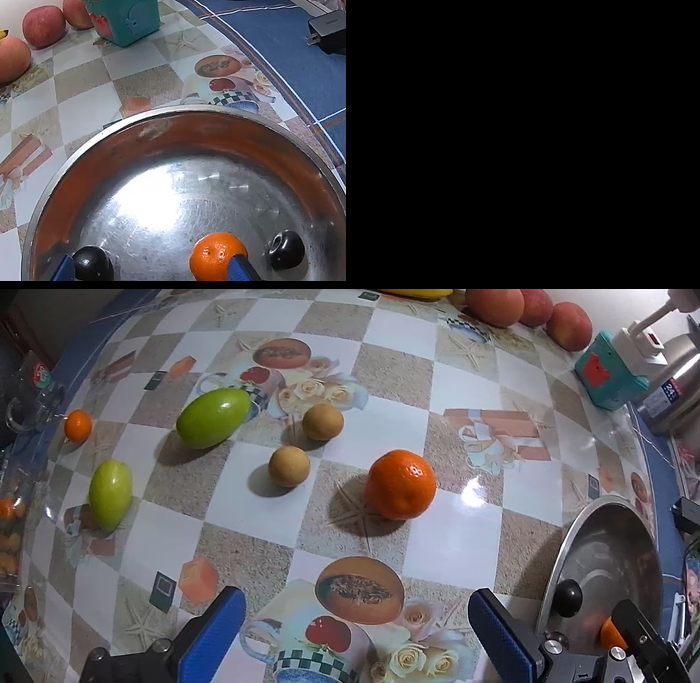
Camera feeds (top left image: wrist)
Prompt: I need to know which is nearer the camera, the bowl located at (318, 198) or pixel (252, 11).
Response: the bowl located at (318, 198)

Prompt: I need to know which is nearer the camera, pixel (256, 127) or pixel (22, 37).
Response: pixel (256, 127)

Prompt: I need to know which is nearer the camera, pixel (222, 140) or pixel (19, 86).
Response: pixel (222, 140)

Prompt: I need to know which is nearer the camera, pixel (300, 79) or pixel (217, 246).
Response: pixel (217, 246)

Prompt: Could you tell me how far apart pixel (19, 86) and the bowl located at (318, 198) really are?
Response: 37.0 centimetres

Prompt: What's the as-the-crow-flies distance from pixel (217, 246) to pixel (222, 140)?
Response: 8.6 centimetres

